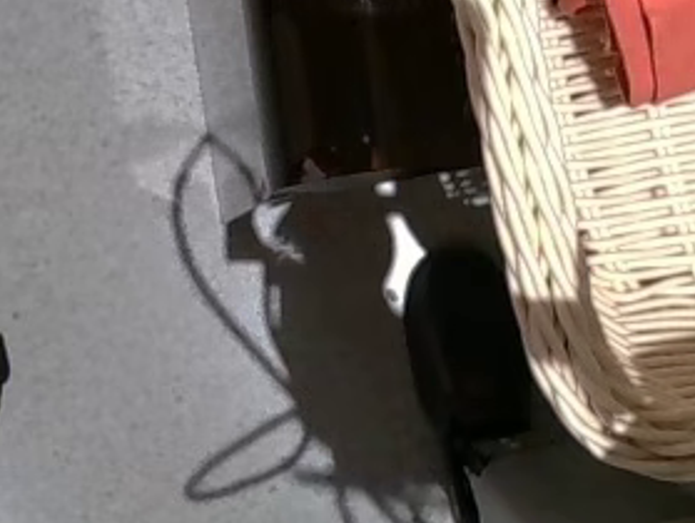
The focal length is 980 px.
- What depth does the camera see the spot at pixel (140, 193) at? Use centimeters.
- About 53.7 cm.
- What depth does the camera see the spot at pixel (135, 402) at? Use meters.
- About 0.546 m.
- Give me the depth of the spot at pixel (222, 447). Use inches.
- About 21.5 in.
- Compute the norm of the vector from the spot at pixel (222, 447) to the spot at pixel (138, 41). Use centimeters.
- About 23.1 cm.
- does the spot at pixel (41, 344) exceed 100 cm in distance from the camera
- No.
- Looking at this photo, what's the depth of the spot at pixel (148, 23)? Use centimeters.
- About 53.1 cm.
